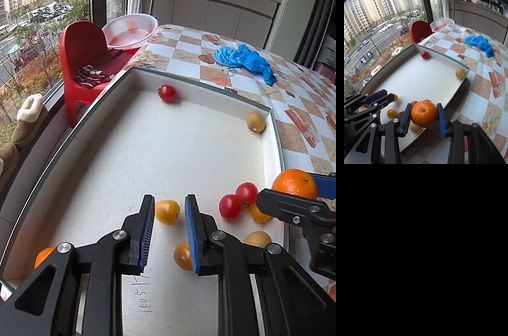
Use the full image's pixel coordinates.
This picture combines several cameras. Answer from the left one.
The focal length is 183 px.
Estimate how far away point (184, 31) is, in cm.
49.7
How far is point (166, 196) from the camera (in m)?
0.16
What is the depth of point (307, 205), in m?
0.08
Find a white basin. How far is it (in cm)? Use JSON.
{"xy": [130, 30], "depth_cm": 107.8}
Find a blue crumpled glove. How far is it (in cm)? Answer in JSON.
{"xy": [246, 60], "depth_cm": 36.4}
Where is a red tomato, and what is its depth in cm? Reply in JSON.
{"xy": [168, 93], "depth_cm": 23.5}
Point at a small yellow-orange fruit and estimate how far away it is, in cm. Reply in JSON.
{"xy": [167, 211], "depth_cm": 13.7}
